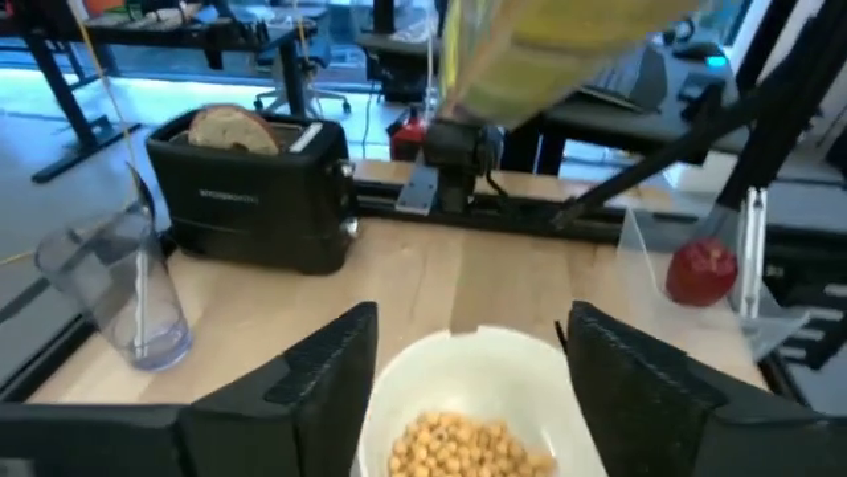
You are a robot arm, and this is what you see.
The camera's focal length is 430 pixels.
**Question:** Please provide the x, y, z coordinates, in centimetres, of the black toaster in a frame centered at the closed fingertips of the gripper and aligned with the camera (x forward, y right, z down).
**Answer:** (37.9, -19.9, -5.7)

